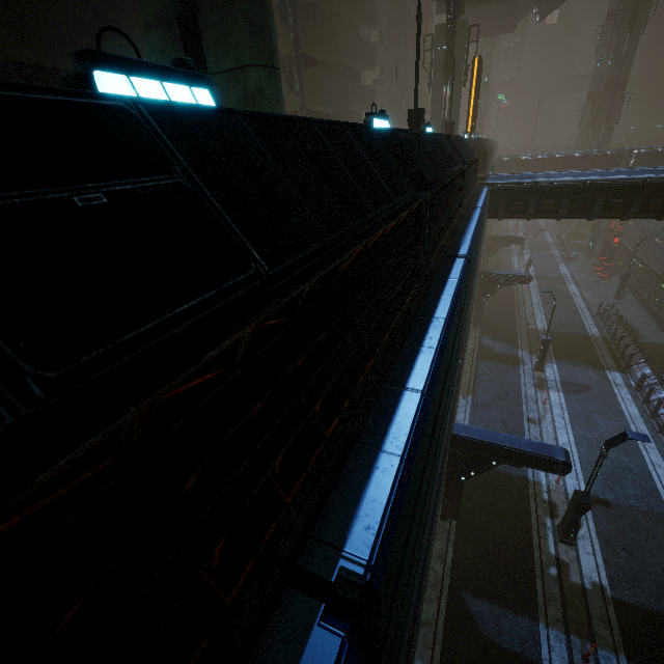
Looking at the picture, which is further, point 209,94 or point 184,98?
point 209,94

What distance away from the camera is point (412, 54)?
37562 mm

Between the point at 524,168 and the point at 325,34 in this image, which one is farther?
the point at 524,168

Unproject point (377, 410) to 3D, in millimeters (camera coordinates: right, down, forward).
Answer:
(375, 651, 2760)

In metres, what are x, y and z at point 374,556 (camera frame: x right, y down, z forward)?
(0.23, 1.21, 1.79)

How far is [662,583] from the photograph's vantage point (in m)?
11.5

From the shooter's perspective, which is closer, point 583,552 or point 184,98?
point 184,98

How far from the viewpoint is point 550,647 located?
10.2 metres

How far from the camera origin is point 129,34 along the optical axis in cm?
1030

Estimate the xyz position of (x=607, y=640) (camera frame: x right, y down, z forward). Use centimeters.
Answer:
(852, 955, 1027)

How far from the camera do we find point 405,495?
85.0 inches

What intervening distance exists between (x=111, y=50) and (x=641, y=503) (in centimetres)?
2540

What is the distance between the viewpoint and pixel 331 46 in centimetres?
2166

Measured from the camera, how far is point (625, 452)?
16.2m

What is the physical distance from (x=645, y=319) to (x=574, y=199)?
62.6 ft

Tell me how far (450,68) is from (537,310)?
68.0ft

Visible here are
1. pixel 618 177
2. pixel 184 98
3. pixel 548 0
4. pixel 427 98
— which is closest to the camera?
pixel 184 98

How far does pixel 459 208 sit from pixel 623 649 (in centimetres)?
1412

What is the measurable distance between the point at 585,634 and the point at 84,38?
23.1 m

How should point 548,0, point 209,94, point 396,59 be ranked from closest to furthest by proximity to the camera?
point 209,94 < point 396,59 < point 548,0

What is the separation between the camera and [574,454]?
1631cm

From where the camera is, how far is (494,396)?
20.4 meters

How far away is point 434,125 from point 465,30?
5573mm
